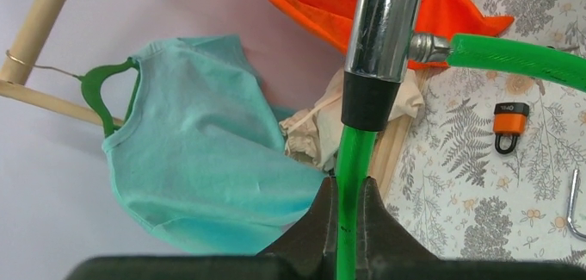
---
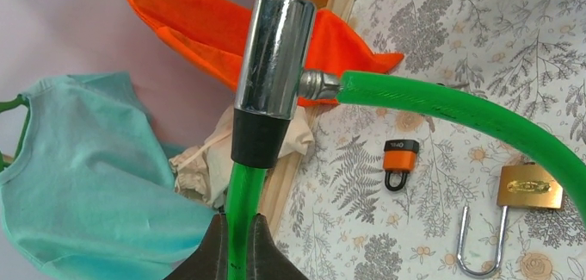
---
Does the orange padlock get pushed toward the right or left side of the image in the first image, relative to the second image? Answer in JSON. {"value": "right"}
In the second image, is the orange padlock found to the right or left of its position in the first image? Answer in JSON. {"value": "left"}
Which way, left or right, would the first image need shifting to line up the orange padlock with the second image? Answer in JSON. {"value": "left"}
